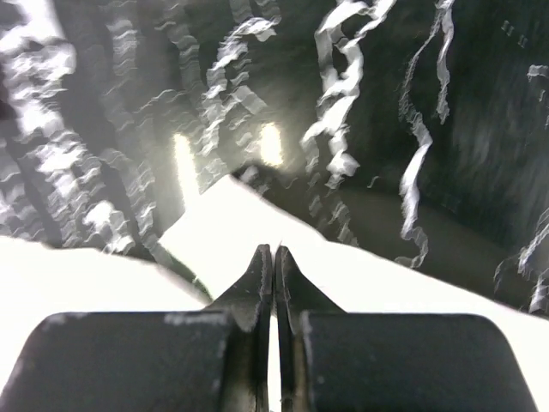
Depth reading at pixel <464, 148>, in mm? Number only.

163

Tell me if pixel <96, 350> is beyond 19 millimetres from the camera. Yes or no?

yes

Between pixel <356, 116> and pixel <153, 243>, what's closest to the camera?

pixel <356, 116>

Which is the closer of the two, pixel <517, 244> or pixel <206, 241>?

pixel <517, 244>

distance camera pixel <322, 181>
Give it in mm. Number only.

195

